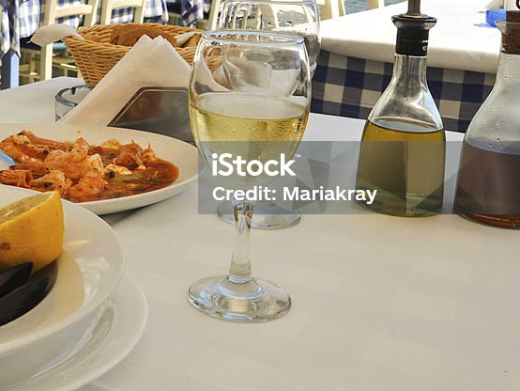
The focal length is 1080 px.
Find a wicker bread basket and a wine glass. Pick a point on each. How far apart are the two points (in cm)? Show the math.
Wicker bread basket: at (110, 54), depth ≈ 115.3 cm
Wine glass: at (252, 128), depth ≈ 66.0 cm
Gap in the image plane ≈ 9.9 cm
Depth gap = 115.3 − 66.0 = 49.3 cm
Distance = √(gap in the image plane² + depth gap²) = √(9.9² + 49.3²) = 50.3 cm
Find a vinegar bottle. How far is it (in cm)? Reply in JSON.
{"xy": [405, 126], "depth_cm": 83.0}
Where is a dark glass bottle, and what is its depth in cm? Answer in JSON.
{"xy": [509, 139], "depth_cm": 81.4}
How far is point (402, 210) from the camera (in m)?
0.84
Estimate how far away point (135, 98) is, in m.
1.03
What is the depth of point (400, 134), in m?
0.83
